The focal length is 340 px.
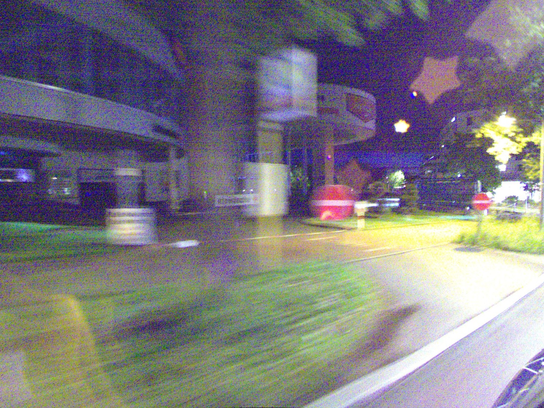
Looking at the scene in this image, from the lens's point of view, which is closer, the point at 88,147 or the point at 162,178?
the point at 88,147

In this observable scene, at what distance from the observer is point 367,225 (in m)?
15.2

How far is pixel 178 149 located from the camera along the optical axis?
27.8 meters

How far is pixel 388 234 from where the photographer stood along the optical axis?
12.3 metres

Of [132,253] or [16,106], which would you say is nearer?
[132,253]

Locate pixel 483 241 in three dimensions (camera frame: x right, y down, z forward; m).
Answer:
(6.60, 1.11, 10.74)

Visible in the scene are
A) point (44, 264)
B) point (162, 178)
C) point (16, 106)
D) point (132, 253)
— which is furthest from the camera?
point (162, 178)

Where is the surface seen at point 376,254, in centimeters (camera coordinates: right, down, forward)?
(252, 118, 821)

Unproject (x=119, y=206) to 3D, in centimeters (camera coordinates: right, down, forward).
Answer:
(-383, 5, 837)

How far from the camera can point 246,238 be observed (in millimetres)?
10103

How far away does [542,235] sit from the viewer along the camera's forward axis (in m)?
11.1

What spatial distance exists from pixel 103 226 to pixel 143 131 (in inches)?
435

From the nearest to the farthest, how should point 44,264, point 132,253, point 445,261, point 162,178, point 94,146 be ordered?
point 44,264 → point 132,253 → point 445,261 → point 94,146 → point 162,178

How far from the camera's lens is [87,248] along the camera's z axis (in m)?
7.28

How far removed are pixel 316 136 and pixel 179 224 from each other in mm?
45721

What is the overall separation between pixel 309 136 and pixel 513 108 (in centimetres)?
4142

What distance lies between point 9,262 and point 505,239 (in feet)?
42.6

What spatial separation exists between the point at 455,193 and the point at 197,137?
101 feet

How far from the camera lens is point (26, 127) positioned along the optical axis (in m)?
20.4

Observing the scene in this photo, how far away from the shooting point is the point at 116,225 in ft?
26.3

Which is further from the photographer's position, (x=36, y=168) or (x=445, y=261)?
(x=36, y=168)

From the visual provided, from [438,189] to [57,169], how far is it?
36181mm

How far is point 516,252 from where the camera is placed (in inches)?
381
